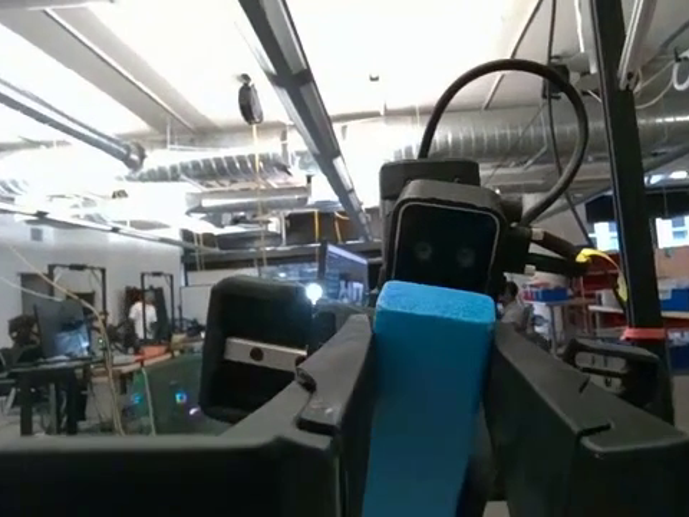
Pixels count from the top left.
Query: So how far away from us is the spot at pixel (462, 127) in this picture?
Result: around 418.6 centimetres
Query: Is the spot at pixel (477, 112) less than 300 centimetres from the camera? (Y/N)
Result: N
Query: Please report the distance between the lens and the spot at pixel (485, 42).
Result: around 332.1 centimetres
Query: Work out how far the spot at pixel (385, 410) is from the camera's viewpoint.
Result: around 9.8 centimetres
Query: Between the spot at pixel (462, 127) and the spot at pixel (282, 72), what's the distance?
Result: around 258.2 centimetres
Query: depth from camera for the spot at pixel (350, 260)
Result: around 140.7 centimetres
